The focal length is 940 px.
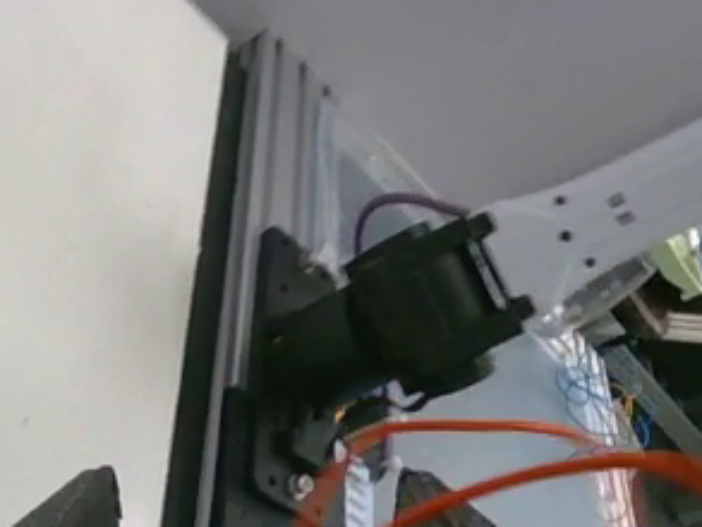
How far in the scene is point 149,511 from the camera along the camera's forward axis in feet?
1.415

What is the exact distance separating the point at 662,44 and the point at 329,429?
17.27 inches

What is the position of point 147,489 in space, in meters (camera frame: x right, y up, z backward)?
(-0.098, -0.108, -0.436)

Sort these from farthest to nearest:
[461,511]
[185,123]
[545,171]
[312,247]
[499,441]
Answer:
[545,171] > [499,441] > [312,247] > [185,123] > [461,511]

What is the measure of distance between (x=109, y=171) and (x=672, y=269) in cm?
55.8

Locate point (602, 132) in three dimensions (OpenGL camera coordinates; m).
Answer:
(0.215, 0.109, -0.853)

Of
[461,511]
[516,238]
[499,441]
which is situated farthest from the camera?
[499,441]

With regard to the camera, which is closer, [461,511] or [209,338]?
[461,511]

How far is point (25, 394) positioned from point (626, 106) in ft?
1.971

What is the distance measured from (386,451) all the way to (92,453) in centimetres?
26.0

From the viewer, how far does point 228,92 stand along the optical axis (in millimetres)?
687

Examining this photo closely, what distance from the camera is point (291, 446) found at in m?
0.522

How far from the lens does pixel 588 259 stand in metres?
0.488

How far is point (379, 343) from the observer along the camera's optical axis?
510mm

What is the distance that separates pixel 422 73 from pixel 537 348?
316 mm

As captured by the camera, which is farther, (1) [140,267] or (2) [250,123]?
(2) [250,123]

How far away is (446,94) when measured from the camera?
815 mm

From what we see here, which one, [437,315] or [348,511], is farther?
[348,511]

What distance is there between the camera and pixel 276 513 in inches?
19.75

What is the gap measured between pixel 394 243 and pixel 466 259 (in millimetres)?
40

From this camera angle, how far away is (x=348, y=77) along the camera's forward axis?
0.798 m

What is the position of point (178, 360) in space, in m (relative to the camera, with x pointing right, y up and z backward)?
(-0.093, -0.052, -0.499)

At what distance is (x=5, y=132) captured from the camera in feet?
1.530
